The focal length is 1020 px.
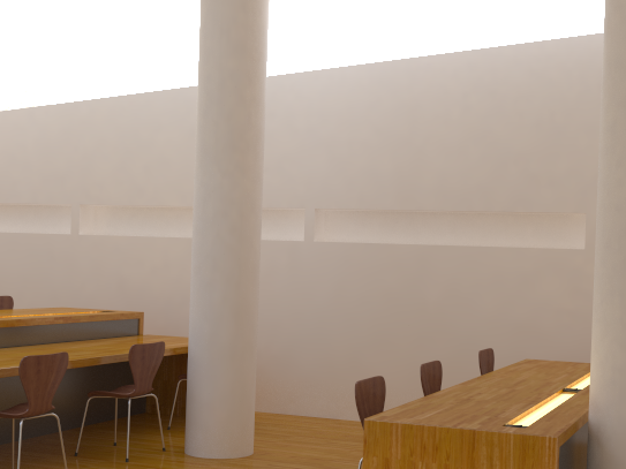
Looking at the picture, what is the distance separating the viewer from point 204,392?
246 inches

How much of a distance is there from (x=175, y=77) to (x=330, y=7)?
1.50m

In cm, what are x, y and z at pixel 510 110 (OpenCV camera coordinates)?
(145, -92, 749)

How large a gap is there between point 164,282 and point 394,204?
6.94 ft

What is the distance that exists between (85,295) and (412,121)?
3.23 metres

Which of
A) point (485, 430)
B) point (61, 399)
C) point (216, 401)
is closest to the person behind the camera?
point (485, 430)

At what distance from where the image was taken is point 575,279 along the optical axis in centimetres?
725

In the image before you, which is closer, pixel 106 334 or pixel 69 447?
pixel 69 447

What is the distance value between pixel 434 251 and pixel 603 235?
140 inches

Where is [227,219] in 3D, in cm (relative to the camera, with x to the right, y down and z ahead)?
(-51, -9, 626)

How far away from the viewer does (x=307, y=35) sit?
8.30 metres

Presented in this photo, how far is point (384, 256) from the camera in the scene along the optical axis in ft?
25.7

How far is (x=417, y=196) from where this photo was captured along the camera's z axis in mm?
7747

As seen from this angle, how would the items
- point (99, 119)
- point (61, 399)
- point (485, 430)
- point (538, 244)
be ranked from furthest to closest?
1. point (99, 119)
2. point (538, 244)
3. point (61, 399)
4. point (485, 430)

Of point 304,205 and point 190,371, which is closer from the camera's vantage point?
point 190,371

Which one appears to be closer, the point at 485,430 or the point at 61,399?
the point at 485,430

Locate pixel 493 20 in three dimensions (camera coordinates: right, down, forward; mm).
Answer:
(1363, -1612, 7693)

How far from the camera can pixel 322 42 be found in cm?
824

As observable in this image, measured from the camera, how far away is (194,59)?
28.5 ft

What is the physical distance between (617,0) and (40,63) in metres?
6.36

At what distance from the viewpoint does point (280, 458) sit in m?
6.29

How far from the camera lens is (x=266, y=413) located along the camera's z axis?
8.15 metres

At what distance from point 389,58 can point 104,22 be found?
8.72ft
